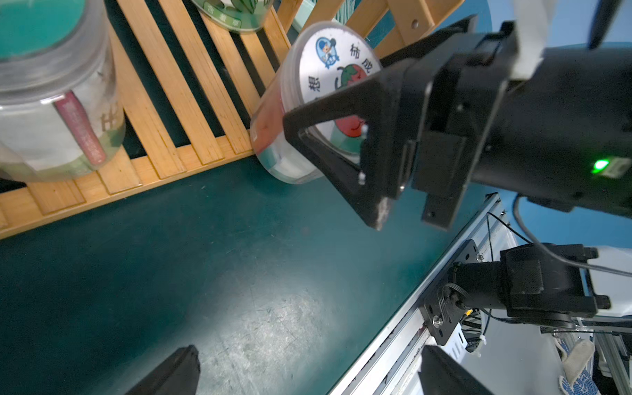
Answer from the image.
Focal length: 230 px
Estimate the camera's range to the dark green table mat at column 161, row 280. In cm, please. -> Estimated at 16 cm.
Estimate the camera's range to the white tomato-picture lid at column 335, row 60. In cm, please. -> Estimated at 16 cm.
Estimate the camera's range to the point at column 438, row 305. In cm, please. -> Estimated at 32 cm.
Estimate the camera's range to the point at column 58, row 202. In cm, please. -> Estimated at 13 cm.
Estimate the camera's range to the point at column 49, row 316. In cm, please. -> Estimated at 13 cm.
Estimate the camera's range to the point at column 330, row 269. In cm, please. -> Estimated at 25 cm.
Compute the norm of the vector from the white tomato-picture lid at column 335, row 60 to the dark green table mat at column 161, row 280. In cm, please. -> The distance is about 19 cm.
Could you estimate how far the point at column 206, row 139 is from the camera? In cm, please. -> The point at column 206, row 139 sits about 19 cm away.
